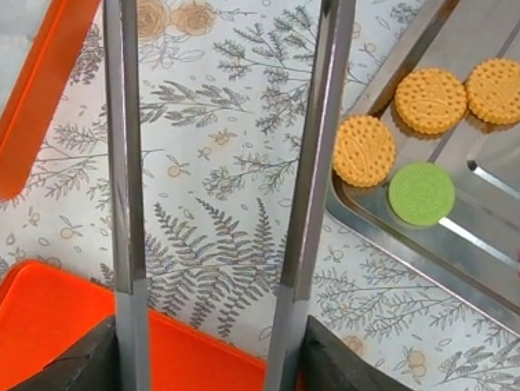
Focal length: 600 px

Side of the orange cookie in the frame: right.
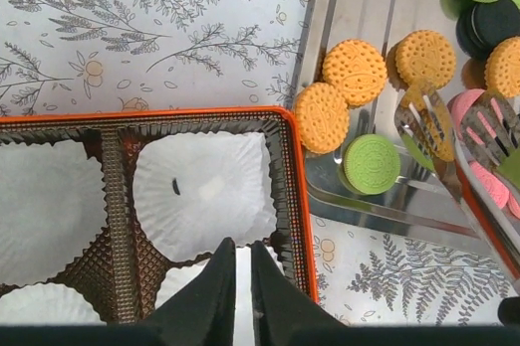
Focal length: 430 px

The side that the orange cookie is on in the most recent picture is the right.
